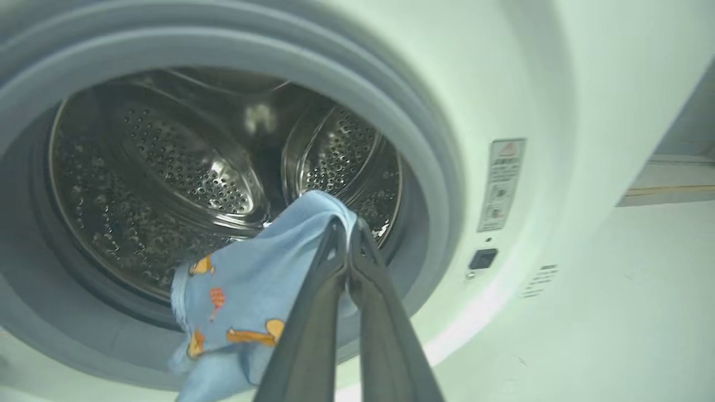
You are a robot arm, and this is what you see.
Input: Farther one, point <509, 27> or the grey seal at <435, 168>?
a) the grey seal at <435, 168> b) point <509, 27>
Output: a
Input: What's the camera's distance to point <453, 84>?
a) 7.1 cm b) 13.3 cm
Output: b
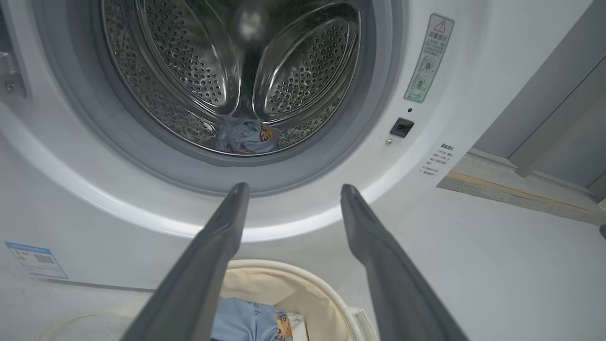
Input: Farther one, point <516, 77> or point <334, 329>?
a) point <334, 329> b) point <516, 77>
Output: a
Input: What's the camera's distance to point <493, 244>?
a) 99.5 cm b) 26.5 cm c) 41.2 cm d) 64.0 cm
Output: a
